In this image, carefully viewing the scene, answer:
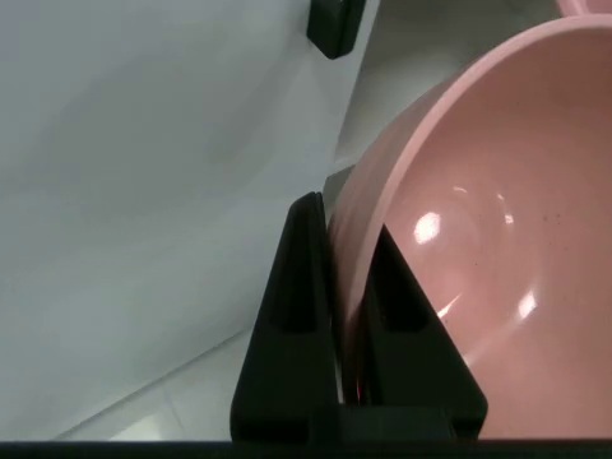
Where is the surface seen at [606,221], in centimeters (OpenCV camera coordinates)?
(10.9, -0.3, 14.9)

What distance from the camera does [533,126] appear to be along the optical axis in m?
0.14

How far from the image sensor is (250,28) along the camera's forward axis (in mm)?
173

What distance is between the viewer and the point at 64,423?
0.42 metres

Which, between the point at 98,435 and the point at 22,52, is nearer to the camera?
the point at 22,52

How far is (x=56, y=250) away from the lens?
0.680 ft

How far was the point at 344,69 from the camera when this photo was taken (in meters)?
0.23

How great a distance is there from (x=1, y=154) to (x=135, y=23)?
6.9 cm

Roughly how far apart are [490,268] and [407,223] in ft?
0.14

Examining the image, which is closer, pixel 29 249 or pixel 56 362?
pixel 29 249

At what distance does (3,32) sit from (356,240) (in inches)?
4.79

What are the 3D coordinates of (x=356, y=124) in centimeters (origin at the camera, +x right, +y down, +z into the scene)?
(4.7, -9.7, 38.3)

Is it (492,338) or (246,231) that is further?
(246,231)

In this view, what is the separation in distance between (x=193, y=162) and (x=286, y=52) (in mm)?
73

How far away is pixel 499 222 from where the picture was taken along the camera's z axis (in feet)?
0.53

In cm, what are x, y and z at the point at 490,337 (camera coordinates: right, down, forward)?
(7.4, 4.3, 16.5)

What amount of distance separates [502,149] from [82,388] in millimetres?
390

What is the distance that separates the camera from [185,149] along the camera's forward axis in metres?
0.21

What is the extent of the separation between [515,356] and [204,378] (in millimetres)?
556

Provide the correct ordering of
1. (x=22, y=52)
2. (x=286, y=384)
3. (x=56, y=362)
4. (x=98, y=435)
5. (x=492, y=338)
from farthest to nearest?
1. (x=98, y=435)
2. (x=56, y=362)
3. (x=492, y=338)
4. (x=22, y=52)
5. (x=286, y=384)

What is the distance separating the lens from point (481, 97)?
12.3cm

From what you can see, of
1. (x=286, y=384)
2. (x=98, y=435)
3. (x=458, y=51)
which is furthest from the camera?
(x=98, y=435)

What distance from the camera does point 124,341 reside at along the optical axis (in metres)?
0.34
